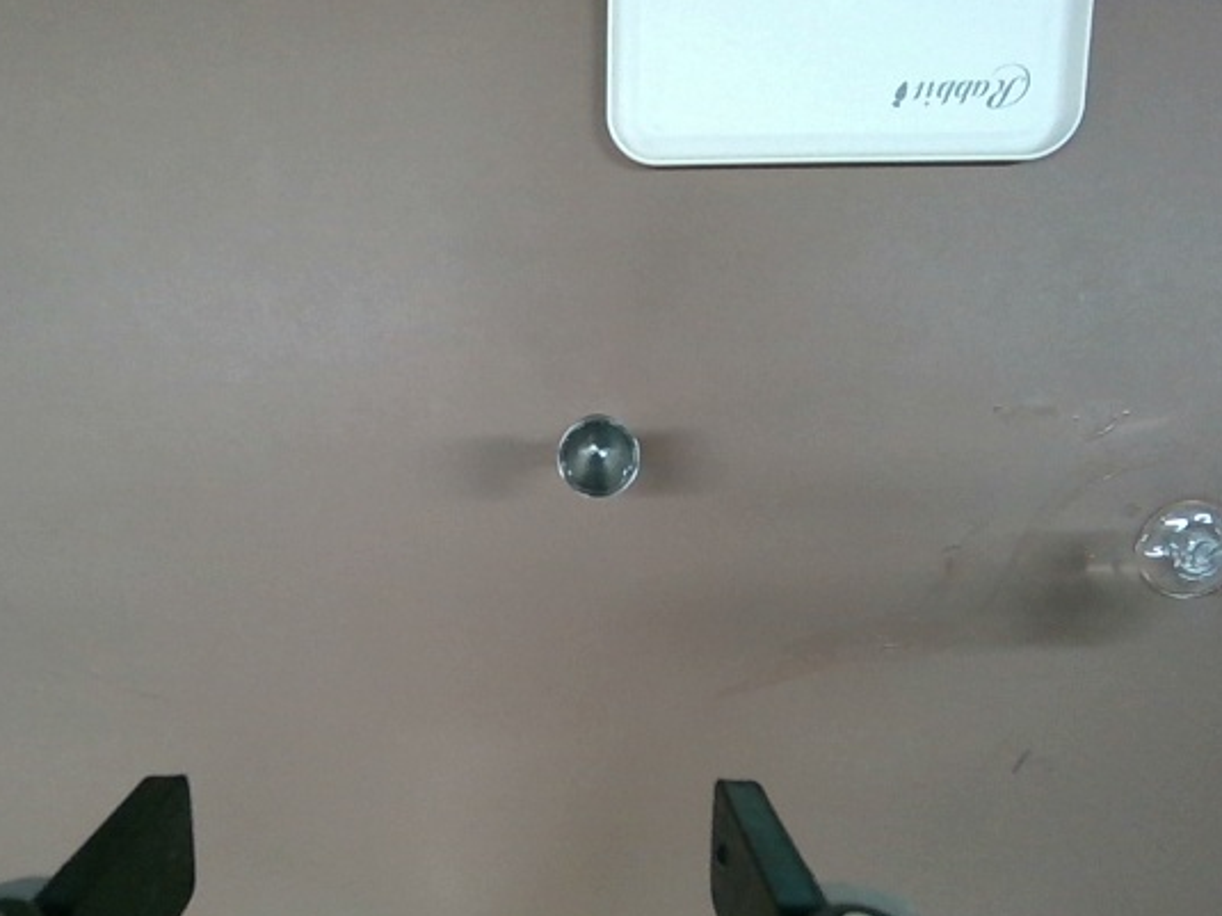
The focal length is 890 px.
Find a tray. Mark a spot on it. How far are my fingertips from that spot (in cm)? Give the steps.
Where the fingertips would meet: at (451, 833), depth ≈ 16.4 cm
Tray: at (848, 51), depth ≈ 58.0 cm
Ahead = object depth - fingertip depth = 58.0 - 16.4 = 41.6 cm
Right of the fingertips ≈ 23.6 cm
Down from the fingertips ≈ -35.8 cm
Distance = √(ahead² + right² + down²) = √(41.6² + 23.6² + (-35.8)²) = 59.7 cm
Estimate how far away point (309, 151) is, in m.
0.614
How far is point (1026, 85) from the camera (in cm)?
57.4
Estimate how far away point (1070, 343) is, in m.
0.597
